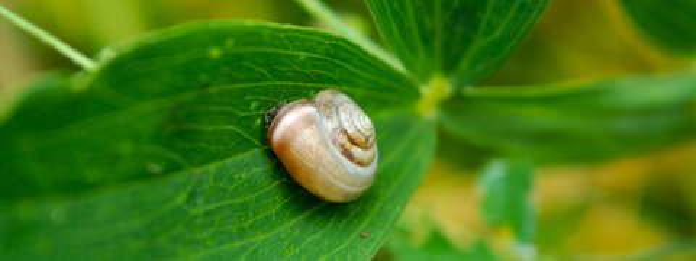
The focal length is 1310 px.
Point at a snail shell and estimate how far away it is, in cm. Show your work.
Position in the image: (326, 145)
Edge pixels: (286, 105), (367, 187)
Apparent size = √((367 - 286)² + (187 - 105)²) = 115 px
Actual size ≈ 1.5 cm
Depth = focal length × actual size / apparent size = 1310 × 1.5 / 115 = 17.1 cm
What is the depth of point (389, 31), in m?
0.180
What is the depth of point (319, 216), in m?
0.174
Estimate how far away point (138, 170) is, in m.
0.150
